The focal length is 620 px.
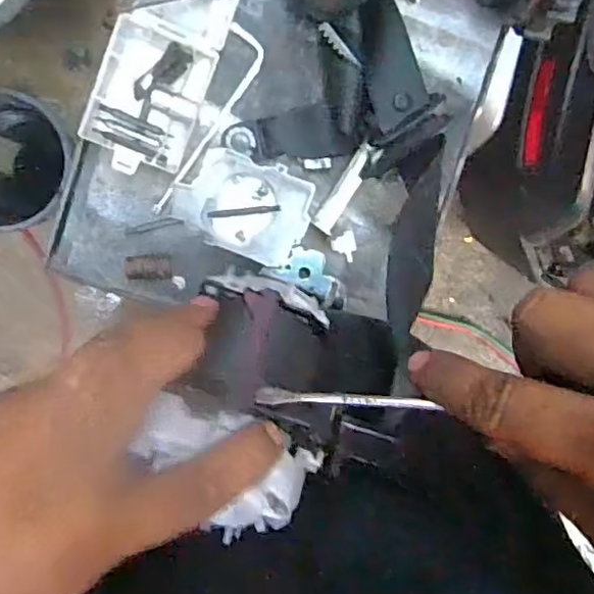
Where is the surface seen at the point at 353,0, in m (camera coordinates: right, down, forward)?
(0.045, -0.237, 0.496)

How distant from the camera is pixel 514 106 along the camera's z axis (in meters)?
1.112

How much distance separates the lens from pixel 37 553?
0.225 m

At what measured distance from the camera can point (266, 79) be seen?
0.554 metres

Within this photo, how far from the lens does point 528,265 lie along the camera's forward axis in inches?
49.91

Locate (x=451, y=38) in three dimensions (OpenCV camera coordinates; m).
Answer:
(0.139, -0.232, 0.555)

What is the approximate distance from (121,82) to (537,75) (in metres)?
0.792

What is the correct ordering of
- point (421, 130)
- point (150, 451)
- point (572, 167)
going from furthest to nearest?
point (572, 167), point (421, 130), point (150, 451)

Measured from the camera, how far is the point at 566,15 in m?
0.495

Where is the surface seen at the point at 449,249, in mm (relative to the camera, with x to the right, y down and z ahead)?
(361, -112, 1463)

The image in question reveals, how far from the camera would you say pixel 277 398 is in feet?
0.838

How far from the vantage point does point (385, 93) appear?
0.524 metres

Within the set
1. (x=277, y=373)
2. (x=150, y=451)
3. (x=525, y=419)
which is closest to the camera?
(x=525, y=419)

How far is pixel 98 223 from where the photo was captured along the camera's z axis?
1.781 ft

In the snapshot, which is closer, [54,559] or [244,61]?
[54,559]

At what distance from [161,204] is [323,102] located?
17.1 centimetres

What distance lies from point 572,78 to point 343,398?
948mm

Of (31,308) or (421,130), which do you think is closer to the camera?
(421,130)

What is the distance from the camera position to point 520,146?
1119 millimetres

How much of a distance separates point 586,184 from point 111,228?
2.649ft

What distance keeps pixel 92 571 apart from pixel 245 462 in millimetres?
69

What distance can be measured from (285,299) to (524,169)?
95.3 centimetres

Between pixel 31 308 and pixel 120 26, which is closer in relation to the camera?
pixel 120 26
